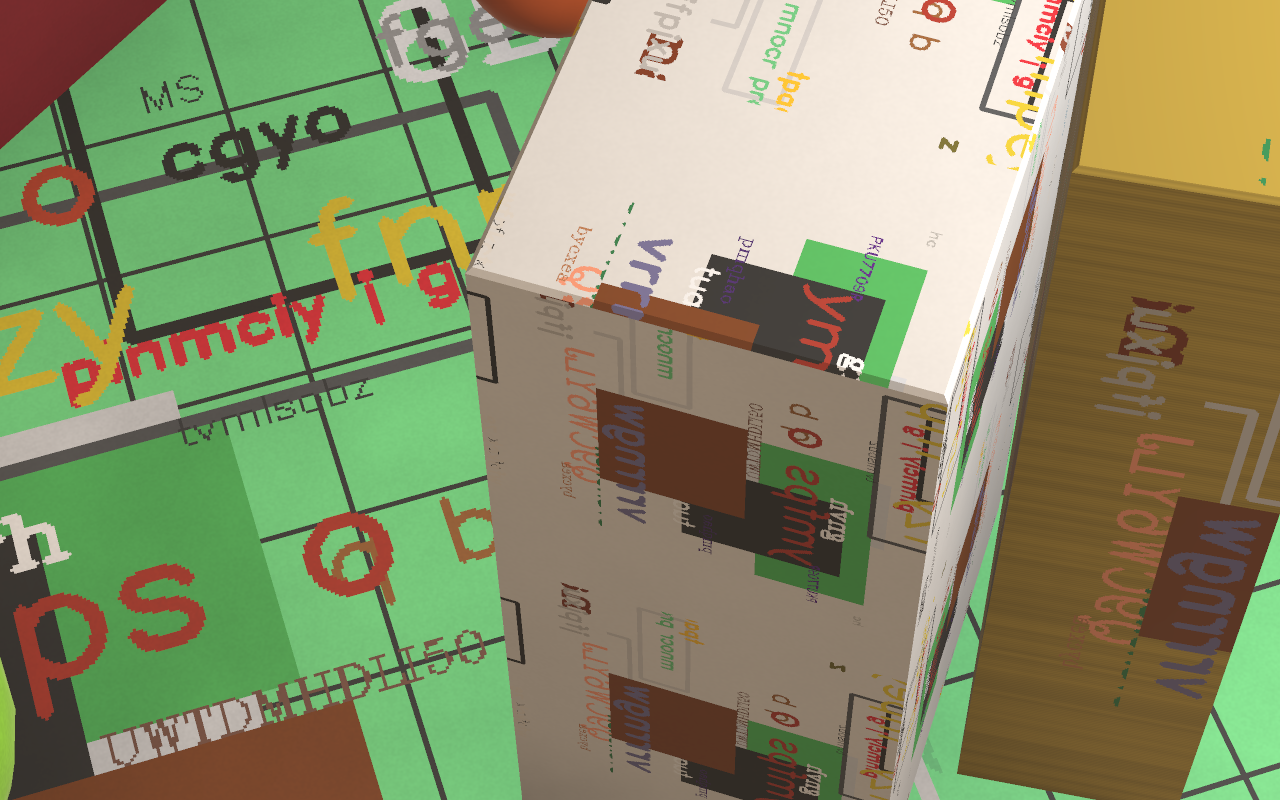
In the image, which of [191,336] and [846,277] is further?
[191,336]

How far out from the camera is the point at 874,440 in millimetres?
379

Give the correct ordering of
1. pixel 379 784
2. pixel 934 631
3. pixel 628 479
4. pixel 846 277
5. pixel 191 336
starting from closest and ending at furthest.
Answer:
pixel 846 277 < pixel 628 479 < pixel 934 631 < pixel 379 784 < pixel 191 336

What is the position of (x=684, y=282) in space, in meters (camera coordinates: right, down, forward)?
(0.006, -0.016, 0.376)

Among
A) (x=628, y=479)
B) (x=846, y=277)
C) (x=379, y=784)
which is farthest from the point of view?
(x=379, y=784)

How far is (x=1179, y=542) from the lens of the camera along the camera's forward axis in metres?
0.438

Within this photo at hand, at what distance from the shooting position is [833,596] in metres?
0.417

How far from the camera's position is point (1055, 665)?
1.572 feet

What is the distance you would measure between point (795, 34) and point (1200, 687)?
0.144 meters

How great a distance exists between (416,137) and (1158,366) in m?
0.241

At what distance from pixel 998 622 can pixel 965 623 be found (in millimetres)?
68

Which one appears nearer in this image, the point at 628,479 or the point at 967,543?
the point at 628,479

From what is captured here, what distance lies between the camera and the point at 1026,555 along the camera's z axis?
0.451 meters

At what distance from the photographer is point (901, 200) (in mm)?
383

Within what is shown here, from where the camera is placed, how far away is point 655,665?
45.4 cm

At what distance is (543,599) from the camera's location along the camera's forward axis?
1.471ft

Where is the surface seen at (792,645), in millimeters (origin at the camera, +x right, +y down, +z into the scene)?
(23, 37, 434)

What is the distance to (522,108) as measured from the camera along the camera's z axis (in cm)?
60.7

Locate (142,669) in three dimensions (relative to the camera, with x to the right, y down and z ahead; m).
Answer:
(-0.094, 0.051, 0.535)

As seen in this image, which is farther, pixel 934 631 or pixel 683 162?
pixel 934 631

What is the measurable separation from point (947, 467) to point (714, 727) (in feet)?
0.295

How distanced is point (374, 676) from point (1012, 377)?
0.136m
